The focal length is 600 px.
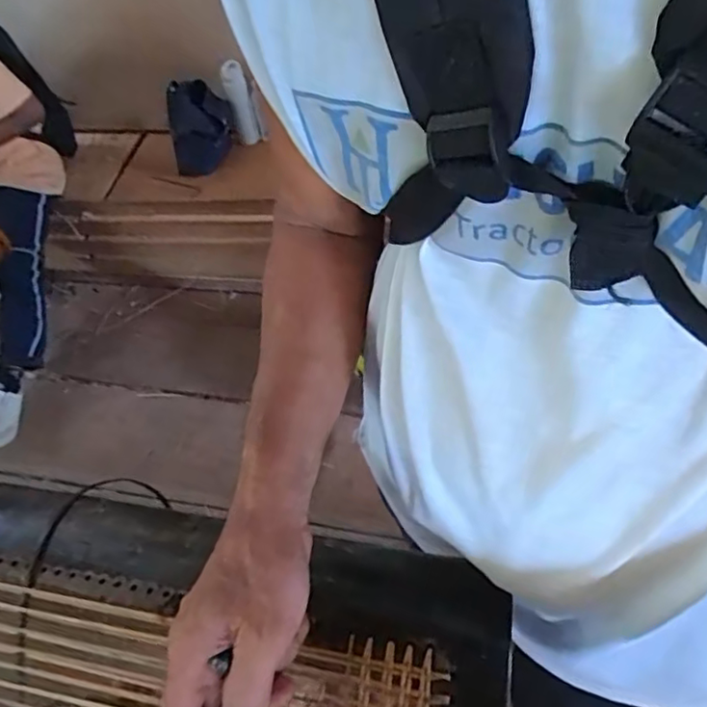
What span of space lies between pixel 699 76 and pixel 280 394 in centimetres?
28.7

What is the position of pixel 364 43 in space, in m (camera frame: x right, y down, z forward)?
(0.004, -0.115, 0.223)

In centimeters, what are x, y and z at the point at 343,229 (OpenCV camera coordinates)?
(-0.7, -8.9, 43.3)

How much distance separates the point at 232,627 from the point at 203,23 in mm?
2139

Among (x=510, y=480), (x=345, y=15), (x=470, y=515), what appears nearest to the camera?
(x=345, y=15)

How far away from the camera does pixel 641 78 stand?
16.4 cm

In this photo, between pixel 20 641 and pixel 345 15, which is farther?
pixel 20 641

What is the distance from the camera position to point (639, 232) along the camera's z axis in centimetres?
19.7

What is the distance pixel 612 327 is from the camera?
239 mm

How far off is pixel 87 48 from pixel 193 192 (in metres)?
0.517

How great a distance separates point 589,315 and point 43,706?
0.444m

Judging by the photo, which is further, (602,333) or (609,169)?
(602,333)

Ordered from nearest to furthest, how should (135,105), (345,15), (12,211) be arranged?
(345,15), (12,211), (135,105)

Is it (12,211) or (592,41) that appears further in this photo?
(12,211)

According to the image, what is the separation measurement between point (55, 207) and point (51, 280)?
0.247 metres

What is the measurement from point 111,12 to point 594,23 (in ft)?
6.817

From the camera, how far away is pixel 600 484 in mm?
287

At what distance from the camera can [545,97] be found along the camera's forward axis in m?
0.193

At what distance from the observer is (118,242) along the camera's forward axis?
6.037 feet

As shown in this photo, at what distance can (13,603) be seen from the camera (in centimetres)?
43.7

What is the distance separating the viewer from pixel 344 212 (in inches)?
16.50

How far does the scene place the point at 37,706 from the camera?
41.9 centimetres

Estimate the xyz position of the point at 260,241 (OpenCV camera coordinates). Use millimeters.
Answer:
(-289, -349, 1865)
